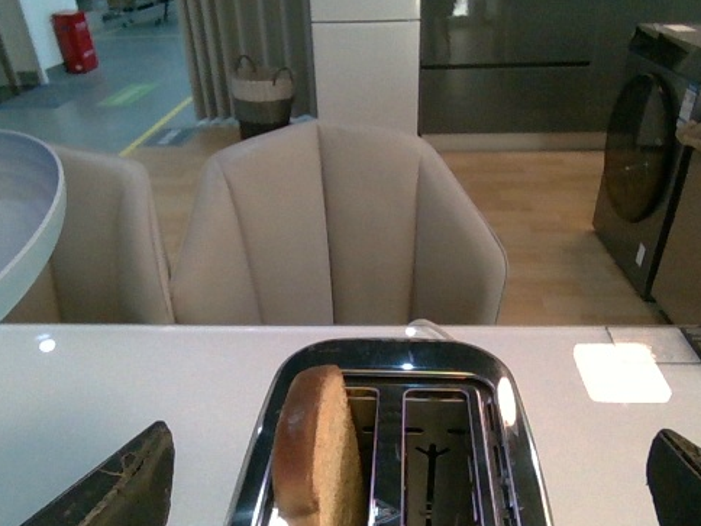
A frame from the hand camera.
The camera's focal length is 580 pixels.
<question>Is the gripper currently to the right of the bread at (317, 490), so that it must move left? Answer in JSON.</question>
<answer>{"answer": true}</answer>
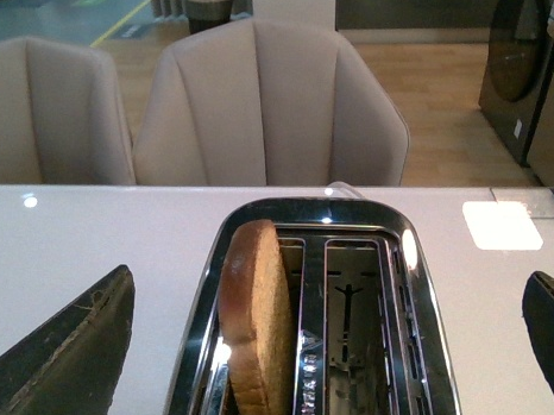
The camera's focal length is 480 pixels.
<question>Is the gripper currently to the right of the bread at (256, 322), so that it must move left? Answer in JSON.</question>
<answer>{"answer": true}</answer>
